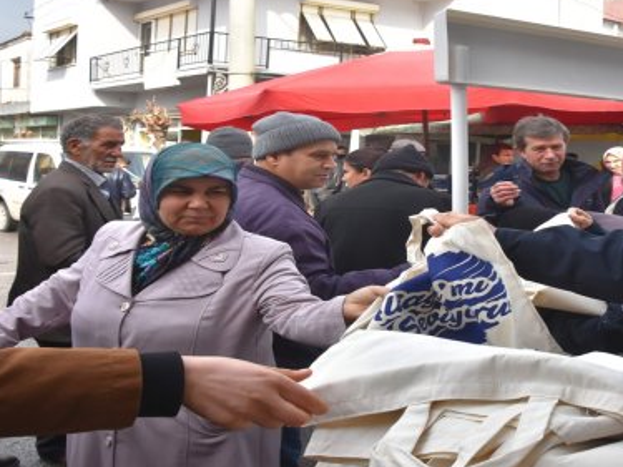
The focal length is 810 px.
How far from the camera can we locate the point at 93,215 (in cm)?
416

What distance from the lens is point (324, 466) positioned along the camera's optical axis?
1.58 m

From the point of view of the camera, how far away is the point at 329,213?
3.86 metres

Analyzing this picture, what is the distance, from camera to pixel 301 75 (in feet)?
22.0

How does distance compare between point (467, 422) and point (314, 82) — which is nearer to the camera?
point (467, 422)

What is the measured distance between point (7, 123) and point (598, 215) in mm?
37015

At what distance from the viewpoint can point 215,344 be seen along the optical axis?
2.45 meters

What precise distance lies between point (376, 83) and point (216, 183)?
3.65 meters

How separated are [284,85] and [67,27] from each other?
26641mm

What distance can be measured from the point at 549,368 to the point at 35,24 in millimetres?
34720

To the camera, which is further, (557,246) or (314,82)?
(314,82)

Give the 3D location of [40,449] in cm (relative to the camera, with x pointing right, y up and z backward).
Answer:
(-151, -121, -468)

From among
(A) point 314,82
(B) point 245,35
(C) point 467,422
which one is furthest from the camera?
(B) point 245,35

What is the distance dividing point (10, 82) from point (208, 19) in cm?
1649

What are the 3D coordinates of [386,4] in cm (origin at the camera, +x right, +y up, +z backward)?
(231, 707, -2479)

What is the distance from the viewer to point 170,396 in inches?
56.7

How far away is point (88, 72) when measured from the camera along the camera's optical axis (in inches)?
1150

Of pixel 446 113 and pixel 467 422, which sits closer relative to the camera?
pixel 467 422

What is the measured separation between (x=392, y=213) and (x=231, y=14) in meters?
19.2

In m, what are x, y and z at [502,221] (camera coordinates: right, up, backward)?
(0.88, 0.05, -3.66)

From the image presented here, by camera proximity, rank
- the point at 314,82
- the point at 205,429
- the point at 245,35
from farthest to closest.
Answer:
the point at 245,35
the point at 314,82
the point at 205,429

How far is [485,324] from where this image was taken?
5.75 feet

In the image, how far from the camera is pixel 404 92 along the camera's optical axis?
19.2 feet
